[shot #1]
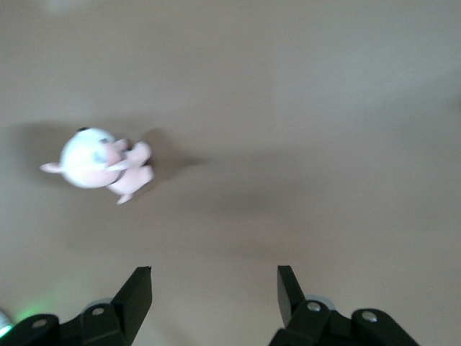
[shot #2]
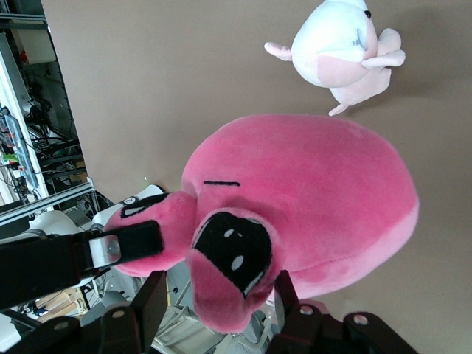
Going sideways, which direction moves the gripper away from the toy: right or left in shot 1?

right

